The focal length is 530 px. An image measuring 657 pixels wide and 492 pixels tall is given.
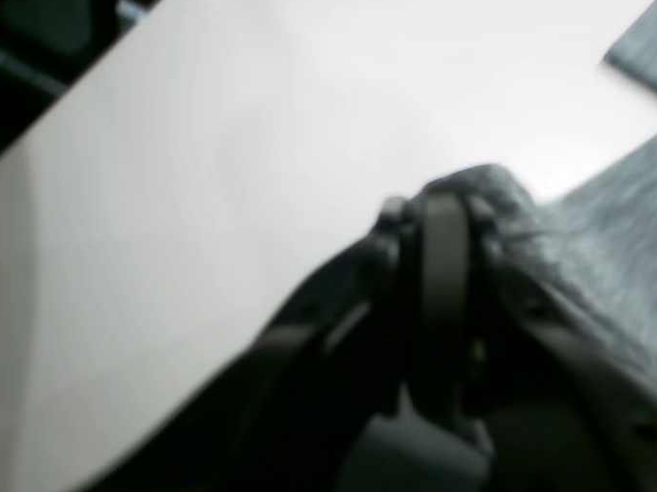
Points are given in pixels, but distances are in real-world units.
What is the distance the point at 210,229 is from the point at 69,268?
0.066 metres

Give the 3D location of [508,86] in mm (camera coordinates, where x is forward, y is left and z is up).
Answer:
(267, -95, 84)

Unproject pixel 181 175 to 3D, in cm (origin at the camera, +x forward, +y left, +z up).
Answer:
(27.9, 7.1, 3.5)

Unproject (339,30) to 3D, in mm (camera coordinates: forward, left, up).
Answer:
(303, -8, 122)

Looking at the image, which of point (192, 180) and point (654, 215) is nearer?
point (654, 215)

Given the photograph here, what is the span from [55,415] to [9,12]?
97.3 cm

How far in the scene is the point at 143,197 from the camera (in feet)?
0.910

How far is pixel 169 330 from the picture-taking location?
0.802ft

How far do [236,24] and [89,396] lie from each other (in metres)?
0.211

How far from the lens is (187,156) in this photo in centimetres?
28.3

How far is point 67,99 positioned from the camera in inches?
12.38

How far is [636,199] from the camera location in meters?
0.227

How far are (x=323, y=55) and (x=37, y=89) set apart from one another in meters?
0.755

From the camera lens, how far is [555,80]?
10.37 inches

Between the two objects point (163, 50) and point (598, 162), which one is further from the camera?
point (163, 50)

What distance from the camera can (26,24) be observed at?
968 mm

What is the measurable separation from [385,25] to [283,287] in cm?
16.3

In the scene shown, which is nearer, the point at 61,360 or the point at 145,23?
the point at 61,360

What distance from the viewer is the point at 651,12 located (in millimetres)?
271

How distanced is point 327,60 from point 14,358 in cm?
20.6

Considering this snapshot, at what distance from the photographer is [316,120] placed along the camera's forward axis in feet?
0.915
